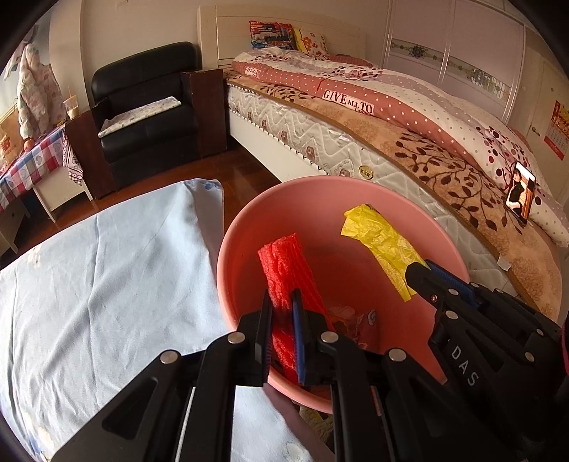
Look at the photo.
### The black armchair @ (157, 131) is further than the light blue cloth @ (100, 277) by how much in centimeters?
73.1 cm, approximately.

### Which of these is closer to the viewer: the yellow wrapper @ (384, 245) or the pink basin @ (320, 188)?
Looks like the yellow wrapper.

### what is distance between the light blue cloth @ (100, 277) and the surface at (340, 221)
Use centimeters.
Best guess: 28.7 cm.

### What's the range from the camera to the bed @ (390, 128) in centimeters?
Depth: 43.5 cm.

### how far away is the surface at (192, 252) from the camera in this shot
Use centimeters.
Its depth is about 18.9 cm.

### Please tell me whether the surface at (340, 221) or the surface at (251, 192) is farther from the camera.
My answer is the surface at (251, 192).

